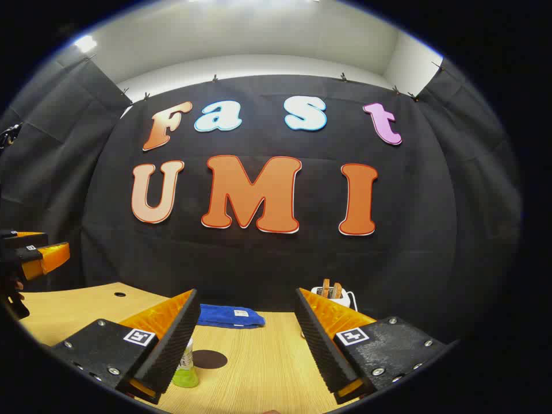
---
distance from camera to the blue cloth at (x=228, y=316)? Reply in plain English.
It's about 49.5 cm away.
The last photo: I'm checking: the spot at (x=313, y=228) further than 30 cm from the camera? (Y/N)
Y
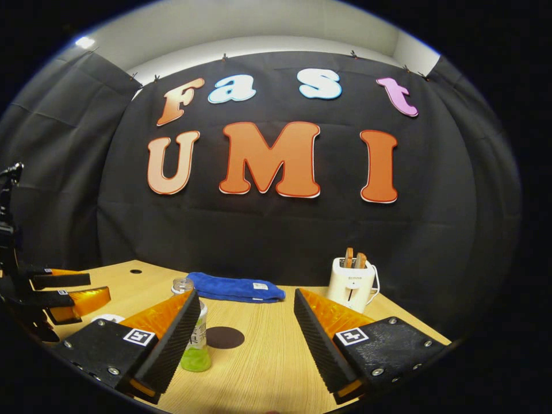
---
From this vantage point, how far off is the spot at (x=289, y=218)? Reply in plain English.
Roughly 58.7 cm from the viewpoint.
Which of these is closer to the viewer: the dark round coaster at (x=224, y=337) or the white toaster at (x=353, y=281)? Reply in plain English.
Looks like the dark round coaster.
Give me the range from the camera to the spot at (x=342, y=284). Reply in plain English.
The spot at (x=342, y=284) sits about 39.0 cm away.
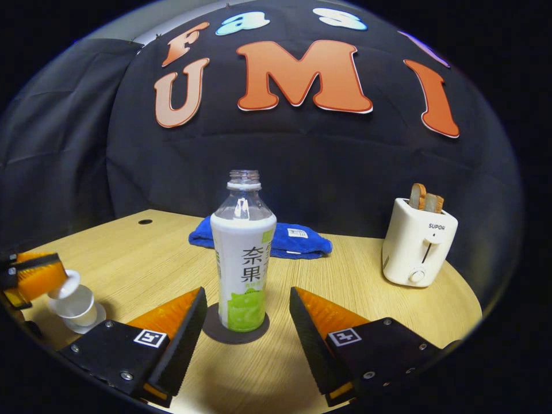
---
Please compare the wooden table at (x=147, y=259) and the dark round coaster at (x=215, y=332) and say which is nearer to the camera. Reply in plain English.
The dark round coaster.
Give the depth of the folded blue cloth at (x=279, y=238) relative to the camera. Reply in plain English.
It's roughly 40.5 cm from the lens.
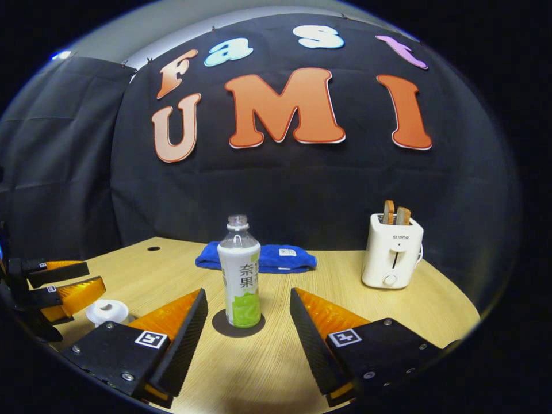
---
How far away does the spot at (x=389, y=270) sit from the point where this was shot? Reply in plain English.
The camera is 30.7 cm from the spot at (x=389, y=270).
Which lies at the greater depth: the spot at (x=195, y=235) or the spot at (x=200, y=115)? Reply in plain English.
Probably the spot at (x=195, y=235).
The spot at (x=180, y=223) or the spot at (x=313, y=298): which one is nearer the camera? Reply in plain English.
The spot at (x=313, y=298) is nearer the lens.
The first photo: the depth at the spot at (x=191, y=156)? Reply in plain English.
65.7 cm, roughly.
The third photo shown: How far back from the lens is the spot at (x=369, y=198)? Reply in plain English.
Roughly 44.6 cm from the viewpoint.
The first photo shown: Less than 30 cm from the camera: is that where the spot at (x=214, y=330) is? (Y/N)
N
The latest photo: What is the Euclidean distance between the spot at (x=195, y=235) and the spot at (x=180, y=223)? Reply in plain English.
Roughly 8.9 cm in a straight line.
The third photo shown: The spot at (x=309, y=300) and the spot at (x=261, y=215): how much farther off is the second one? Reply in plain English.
2.6 cm, approximately.
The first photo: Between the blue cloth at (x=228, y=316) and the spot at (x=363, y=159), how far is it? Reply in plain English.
approx 81.1 cm
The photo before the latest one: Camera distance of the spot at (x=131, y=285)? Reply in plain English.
21.0 cm, roughly.
